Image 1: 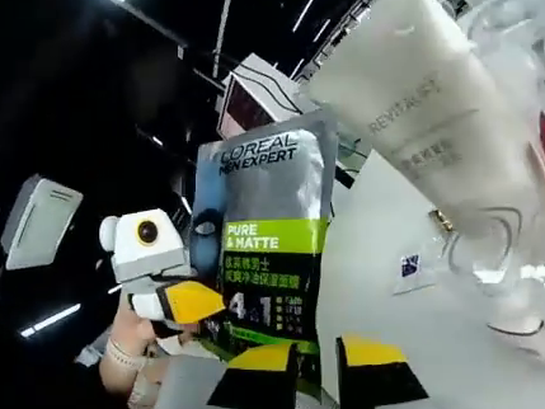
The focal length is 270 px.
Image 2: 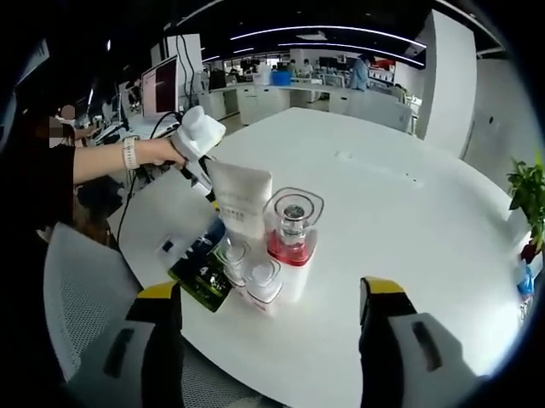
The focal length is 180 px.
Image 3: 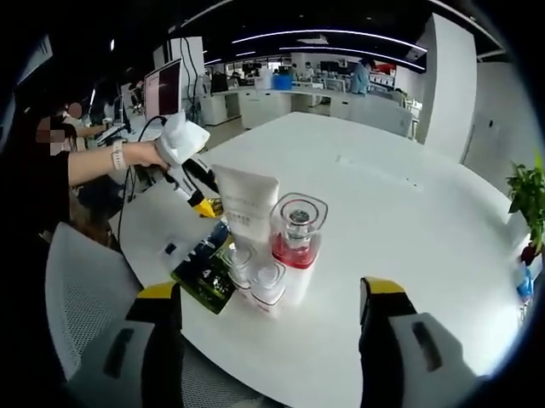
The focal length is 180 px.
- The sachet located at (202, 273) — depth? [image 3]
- 10.1 inches
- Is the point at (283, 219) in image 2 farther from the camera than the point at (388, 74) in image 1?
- yes
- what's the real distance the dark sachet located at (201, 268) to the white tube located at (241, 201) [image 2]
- 7.2 inches
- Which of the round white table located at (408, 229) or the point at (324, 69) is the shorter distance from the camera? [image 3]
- the round white table located at (408, 229)
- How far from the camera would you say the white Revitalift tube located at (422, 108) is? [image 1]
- 2.5 inches
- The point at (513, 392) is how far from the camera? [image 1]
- 2.9 inches
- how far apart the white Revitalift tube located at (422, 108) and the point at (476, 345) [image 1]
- 6.6 inches
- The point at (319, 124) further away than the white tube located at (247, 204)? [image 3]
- yes
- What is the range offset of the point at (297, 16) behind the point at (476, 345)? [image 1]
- 154.3 inches
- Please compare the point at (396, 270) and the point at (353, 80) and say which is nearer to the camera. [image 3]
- the point at (396, 270)
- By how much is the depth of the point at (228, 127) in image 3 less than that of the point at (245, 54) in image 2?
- 31.7 inches
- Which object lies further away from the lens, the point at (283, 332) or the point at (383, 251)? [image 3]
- the point at (383, 251)
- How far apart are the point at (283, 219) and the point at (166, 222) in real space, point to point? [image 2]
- 12.7 inches
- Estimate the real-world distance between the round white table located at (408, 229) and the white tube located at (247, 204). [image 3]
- 13.8 inches
